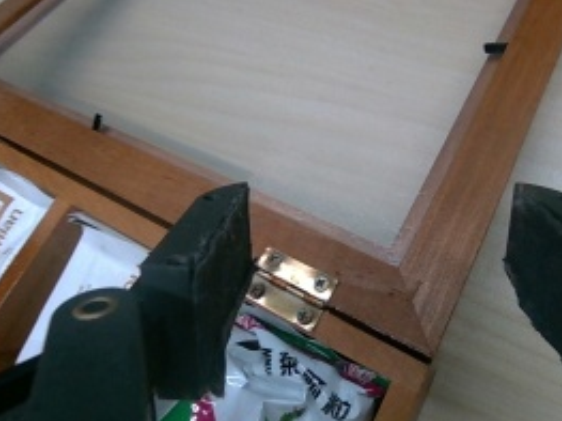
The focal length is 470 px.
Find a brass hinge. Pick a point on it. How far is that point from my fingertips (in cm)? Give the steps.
Where the fingertips would meet: at (375, 210), depth ≈ 11.2 cm
Brass hinge: at (291, 291), depth ≈ 12.7 cm
Forward = object depth - fingertip depth = 12.7 - 11.2 = 1.5 cm
Right of the fingertips ≈ -2.2 cm
Down from the fingertips ≈ 2.3 cm
Straight-line distance = √(forward² + right² + down²) = √(1.5² + (-2.2)² + 2.3²) = 3.5 cm
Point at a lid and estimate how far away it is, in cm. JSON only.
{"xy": [274, 60], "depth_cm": 22.7}
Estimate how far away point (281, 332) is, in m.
0.127
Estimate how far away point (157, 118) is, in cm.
23.0
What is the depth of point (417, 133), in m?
0.195
